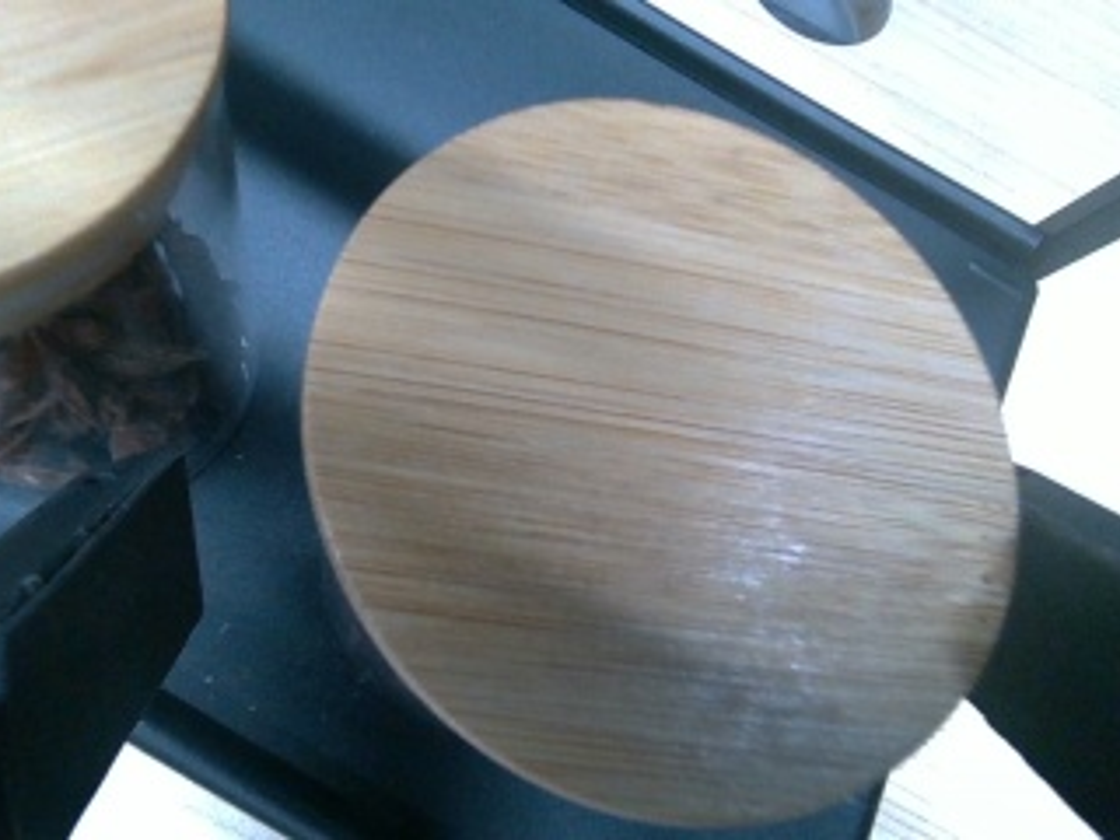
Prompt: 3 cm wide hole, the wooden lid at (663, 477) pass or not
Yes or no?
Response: no

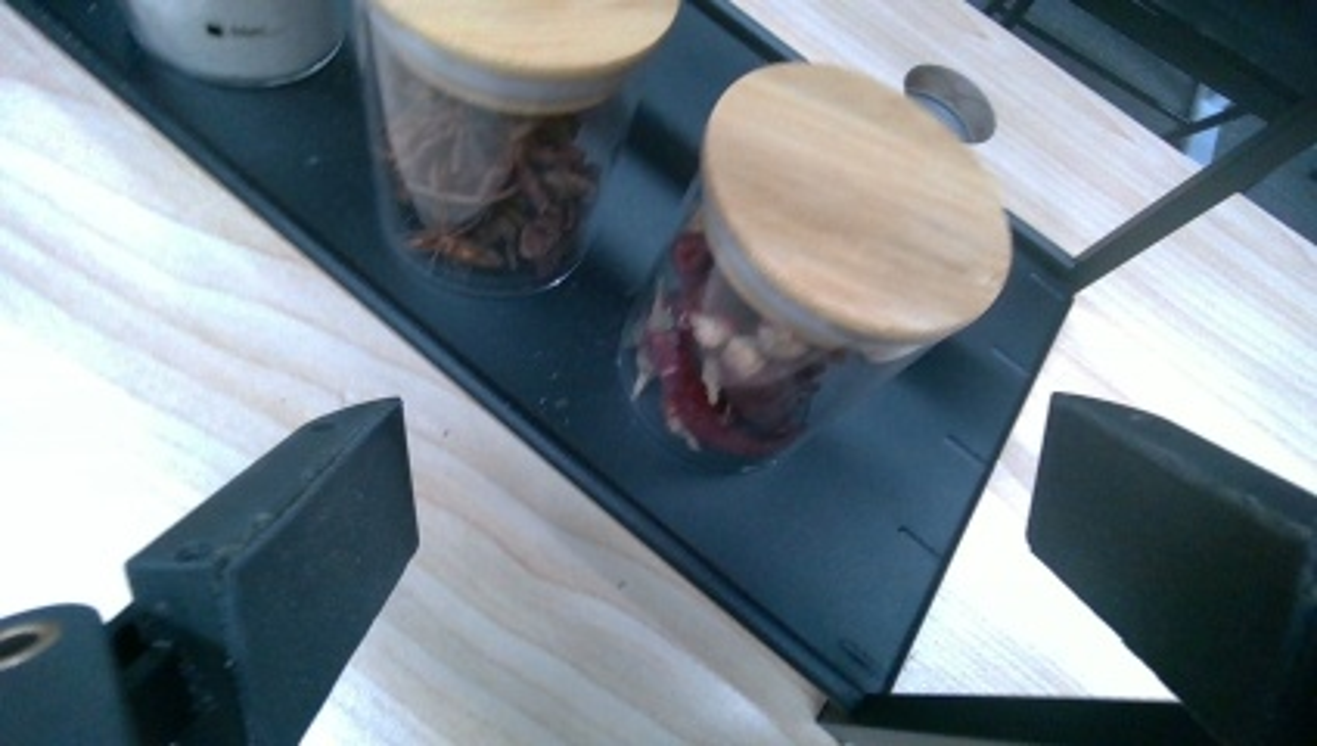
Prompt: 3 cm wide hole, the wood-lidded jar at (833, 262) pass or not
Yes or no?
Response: no

